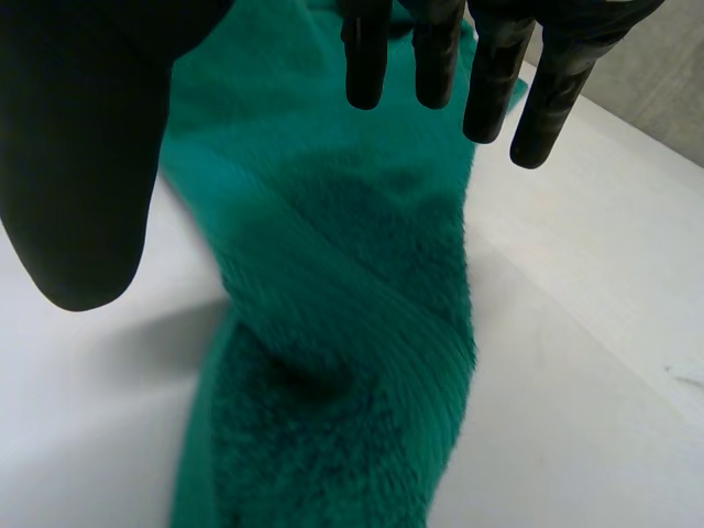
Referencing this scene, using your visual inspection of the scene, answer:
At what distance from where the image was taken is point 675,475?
0.162 meters

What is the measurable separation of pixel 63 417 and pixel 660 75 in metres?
0.765

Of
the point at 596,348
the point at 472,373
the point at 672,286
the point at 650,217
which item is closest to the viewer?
the point at 472,373

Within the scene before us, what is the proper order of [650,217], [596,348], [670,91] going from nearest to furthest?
1. [596,348]
2. [650,217]
3. [670,91]

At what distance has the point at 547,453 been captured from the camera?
15.0 cm

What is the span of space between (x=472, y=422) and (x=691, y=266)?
0.264 metres

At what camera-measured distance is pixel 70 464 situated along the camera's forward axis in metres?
0.126

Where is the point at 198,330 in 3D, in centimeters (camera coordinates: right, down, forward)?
(-5.6, 2.6, 16.2)

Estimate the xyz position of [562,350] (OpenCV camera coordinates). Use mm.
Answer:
(96, 40, 194)

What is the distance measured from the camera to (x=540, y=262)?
0.243 m

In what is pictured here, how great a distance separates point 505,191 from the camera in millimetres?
296

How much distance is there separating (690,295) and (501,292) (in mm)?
159

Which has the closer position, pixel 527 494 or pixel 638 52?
pixel 527 494

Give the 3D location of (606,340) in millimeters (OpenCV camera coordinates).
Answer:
(127, 39, 211)

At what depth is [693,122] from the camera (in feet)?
1.920

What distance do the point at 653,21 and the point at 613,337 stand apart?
0.600 meters

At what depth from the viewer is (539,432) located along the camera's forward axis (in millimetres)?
155

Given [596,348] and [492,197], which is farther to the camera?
[492,197]

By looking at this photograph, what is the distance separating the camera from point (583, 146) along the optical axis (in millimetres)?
441

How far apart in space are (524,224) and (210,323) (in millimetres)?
198

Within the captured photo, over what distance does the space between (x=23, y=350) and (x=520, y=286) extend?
0.211m

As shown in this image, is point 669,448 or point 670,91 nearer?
point 669,448

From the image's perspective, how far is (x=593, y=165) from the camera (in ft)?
1.329
